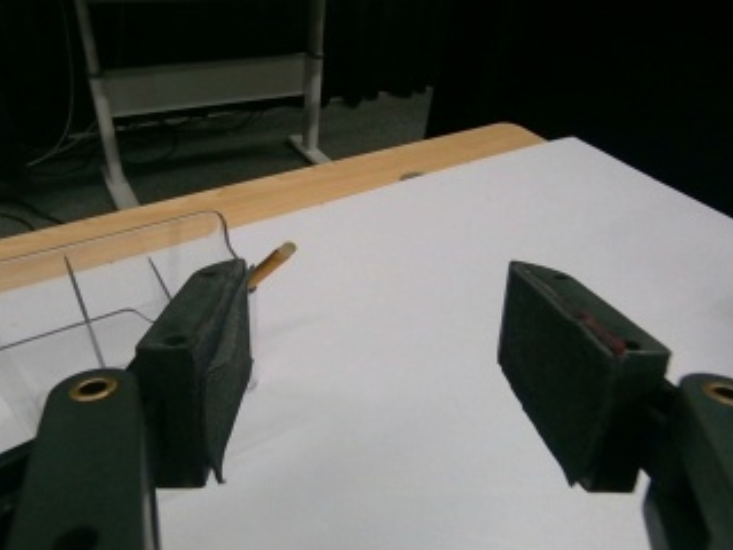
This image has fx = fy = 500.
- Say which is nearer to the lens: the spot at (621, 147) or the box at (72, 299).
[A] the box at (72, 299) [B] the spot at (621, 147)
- A
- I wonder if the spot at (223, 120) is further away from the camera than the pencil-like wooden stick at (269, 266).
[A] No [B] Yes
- B
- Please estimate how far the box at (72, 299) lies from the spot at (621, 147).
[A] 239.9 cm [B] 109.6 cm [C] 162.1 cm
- B
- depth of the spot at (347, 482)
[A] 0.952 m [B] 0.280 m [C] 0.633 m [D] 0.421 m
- B
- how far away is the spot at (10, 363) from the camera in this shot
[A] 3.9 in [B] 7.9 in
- B
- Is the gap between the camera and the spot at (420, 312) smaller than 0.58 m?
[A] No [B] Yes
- B
